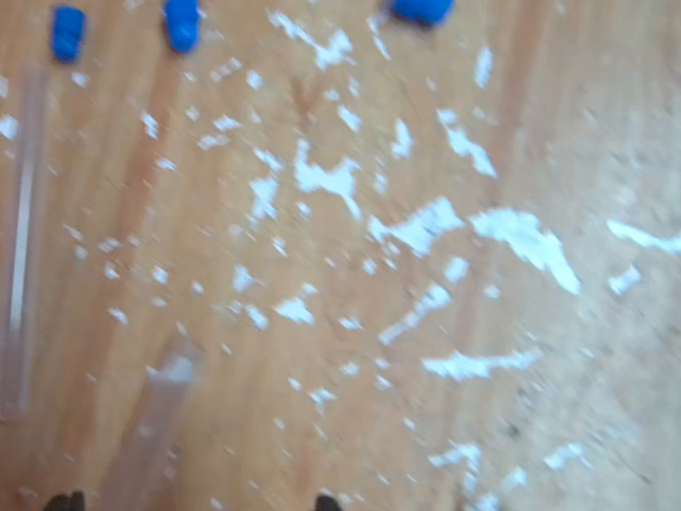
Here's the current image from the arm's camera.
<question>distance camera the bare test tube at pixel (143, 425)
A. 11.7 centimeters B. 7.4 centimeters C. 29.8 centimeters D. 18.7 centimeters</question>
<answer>D</answer>
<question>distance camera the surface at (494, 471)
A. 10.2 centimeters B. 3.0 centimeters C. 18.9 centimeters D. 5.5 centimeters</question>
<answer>C</answer>
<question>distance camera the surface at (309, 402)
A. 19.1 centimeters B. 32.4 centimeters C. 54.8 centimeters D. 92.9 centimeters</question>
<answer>A</answer>
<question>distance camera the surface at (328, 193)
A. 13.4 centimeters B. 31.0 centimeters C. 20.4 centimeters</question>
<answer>C</answer>
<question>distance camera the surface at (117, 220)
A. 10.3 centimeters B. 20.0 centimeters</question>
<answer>B</answer>
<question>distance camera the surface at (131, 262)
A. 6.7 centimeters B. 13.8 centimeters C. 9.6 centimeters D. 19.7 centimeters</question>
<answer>D</answer>
